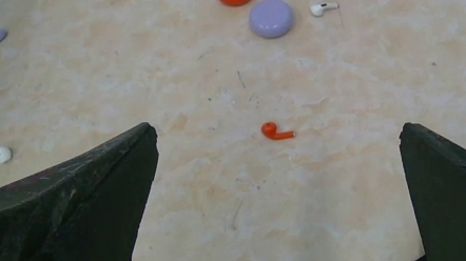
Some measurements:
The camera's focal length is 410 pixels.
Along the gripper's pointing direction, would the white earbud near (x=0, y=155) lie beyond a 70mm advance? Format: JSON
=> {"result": true}
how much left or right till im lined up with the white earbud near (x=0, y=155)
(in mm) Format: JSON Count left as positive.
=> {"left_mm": 283}
